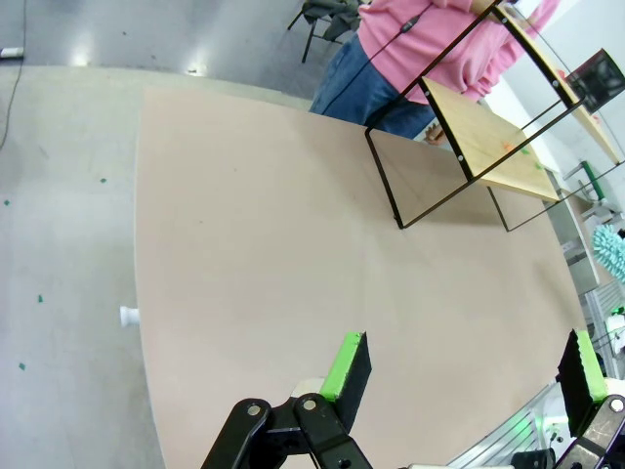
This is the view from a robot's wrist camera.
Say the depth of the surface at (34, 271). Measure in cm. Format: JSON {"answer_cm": 91.4}
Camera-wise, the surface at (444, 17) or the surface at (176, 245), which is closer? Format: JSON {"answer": "surface at (176, 245)"}
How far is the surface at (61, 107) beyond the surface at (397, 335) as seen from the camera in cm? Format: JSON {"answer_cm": 62.2}
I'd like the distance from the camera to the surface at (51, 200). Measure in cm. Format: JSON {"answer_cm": 103.9}
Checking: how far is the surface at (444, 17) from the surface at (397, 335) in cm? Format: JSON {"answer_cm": 71.9}
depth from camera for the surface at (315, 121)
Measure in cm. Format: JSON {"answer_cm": 70.6}
